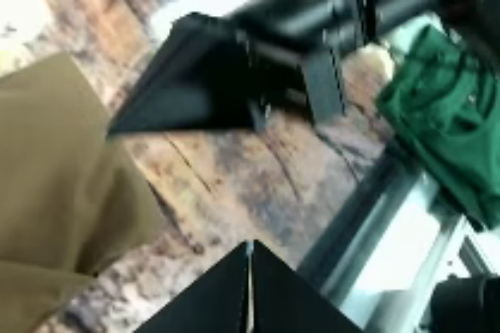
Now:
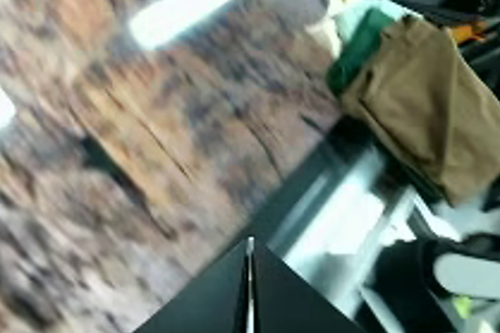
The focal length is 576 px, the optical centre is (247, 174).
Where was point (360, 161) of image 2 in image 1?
[406, 188]
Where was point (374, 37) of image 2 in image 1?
[425, 59]
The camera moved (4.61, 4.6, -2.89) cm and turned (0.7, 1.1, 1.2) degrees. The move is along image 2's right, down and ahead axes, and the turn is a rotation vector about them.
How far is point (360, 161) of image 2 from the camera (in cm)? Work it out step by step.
Same point in image 1: (406, 188)
Lens distortion: small
With the camera's turn undone = (406, 188) rotated by (-0.7, -1.1, -1.2) degrees = (395, 192)
Parallax in x = 395 - 360 = 35 px
Pixels from centre = 395 - 247 = 148 px
Depth = (focal length · move right - pixels from centre · move ahead) / parallax = (576 · 4.61 - 148 · (-2.89)) / 35 = (2655.36 - (-427.72)) / 35 = 3083.08 / 35 = 88.1 cm
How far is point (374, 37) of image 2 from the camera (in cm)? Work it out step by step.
Same point in image 1: (425, 59)
Lens distortion: small
With the camera's turn undone = (425, 59) rotated by (-0.7, -1.1, -1.2) degrees = (410, 63)
Parallax in x = 410 - 374 = 36 px
Pixels from centre = 410 - 247 = 163 px
Depth = (focal length · move right - pixels from centre · move ahead) / parallax = (576 · 4.61 - 163 · (-2.89)) / 36 = (2655.36 - (-471.07)) / 36 = 3126.43 / 36 = 86.8 cm
